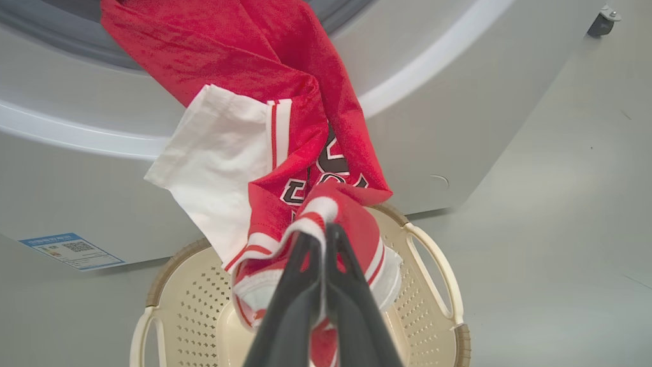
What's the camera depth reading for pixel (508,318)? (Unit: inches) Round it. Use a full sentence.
The distance from the camera to pixel (508,318) comes out to 16 inches.
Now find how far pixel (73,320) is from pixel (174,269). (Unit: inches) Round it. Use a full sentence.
The actual distance between pixel (174,269) and pixel (73,320) is close to 10 inches.
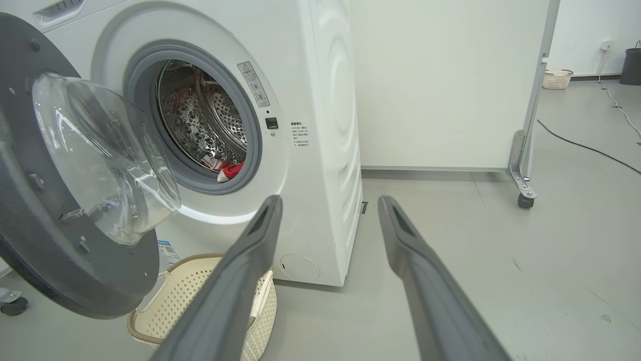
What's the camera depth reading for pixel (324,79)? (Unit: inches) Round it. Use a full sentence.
The distance from the camera to pixel (324,79) comes out to 18 inches.
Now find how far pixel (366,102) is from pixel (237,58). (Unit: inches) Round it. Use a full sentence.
The actual distance between pixel (237,58) and pixel (366,102) is close to 26 inches.
